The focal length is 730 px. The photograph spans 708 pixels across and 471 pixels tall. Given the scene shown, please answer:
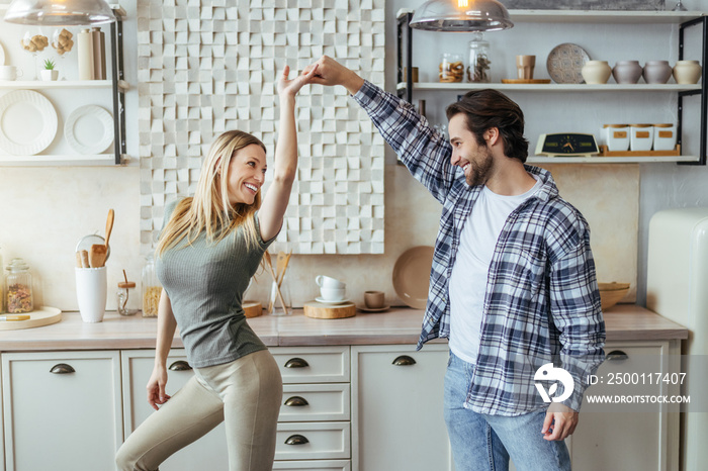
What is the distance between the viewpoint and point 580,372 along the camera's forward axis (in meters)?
1.88

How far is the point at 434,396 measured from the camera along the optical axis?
2.94 metres

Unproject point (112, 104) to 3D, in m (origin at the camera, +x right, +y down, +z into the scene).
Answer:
(-1.08, -0.59, 3.26)

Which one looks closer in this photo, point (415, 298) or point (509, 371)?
point (509, 371)

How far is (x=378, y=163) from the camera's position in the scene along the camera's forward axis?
130 inches

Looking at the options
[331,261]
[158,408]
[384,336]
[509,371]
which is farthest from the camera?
[331,261]

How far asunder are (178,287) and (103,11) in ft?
2.75

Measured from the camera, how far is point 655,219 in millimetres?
3350

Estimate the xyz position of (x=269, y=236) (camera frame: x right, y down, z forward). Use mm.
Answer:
(-235, 1, 2016)

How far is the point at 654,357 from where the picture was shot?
2.96m

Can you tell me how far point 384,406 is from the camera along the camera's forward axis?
9.64 feet

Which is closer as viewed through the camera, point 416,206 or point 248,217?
point 248,217

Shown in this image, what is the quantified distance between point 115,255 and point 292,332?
102 cm

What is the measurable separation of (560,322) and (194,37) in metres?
2.12

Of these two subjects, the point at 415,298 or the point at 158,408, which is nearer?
the point at 158,408

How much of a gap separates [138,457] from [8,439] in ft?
3.25

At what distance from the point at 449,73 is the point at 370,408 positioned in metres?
1.49

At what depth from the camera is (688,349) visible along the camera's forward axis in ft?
9.75

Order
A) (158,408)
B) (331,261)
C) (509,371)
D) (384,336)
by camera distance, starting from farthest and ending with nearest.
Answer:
1. (331,261)
2. (384,336)
3. (158,408)
4. (509,371)

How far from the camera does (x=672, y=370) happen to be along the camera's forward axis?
2977 mm

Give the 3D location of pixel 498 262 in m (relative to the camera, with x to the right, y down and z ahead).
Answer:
(0.39, 0.07, 1.96)

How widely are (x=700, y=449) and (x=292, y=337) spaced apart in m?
1.73

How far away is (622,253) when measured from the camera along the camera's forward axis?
11.4 ft
